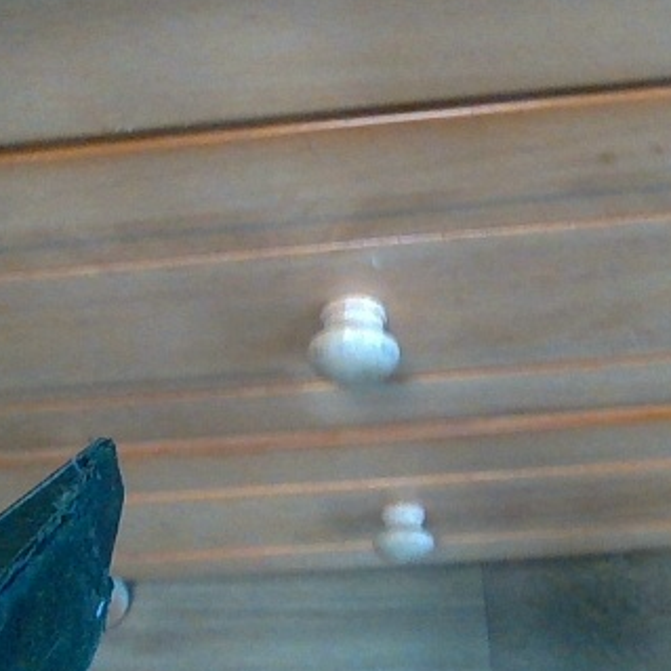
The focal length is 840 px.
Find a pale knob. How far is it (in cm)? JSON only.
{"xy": [352, 352], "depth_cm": 22.5}
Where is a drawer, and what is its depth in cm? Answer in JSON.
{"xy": [661, 474], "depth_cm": 33.0}
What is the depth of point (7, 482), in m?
0.321
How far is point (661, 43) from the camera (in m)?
0.164
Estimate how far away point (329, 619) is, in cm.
51.1
